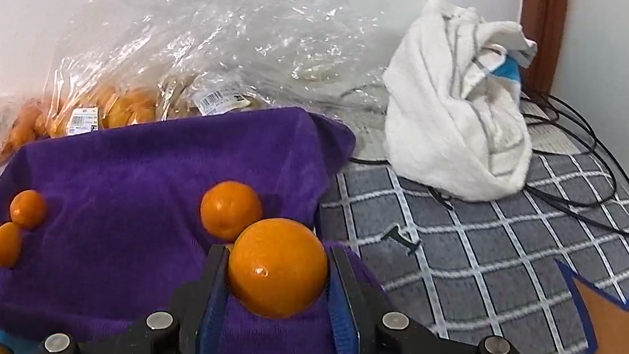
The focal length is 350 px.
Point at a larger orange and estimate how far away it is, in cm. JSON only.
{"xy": [277, 270], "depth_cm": 10.2}
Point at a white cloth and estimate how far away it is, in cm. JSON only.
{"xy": [454, 124], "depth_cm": 22.1}
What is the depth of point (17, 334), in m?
0.177
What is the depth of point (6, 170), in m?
0.292
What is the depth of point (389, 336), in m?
0.072
